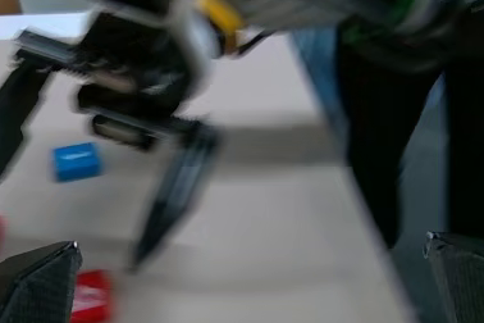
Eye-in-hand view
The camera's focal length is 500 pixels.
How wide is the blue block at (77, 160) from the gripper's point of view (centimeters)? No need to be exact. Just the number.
3
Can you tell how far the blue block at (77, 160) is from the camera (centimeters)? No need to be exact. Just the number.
33
